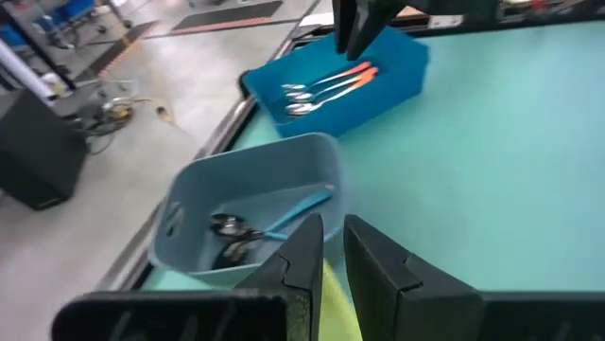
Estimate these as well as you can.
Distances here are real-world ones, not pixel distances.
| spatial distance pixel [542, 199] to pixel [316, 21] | 24.3 inches |
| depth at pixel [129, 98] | 109.5 inches |
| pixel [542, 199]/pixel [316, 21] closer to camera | pixel [542, 199] |
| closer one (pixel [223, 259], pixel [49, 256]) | pixel [223, 259] |
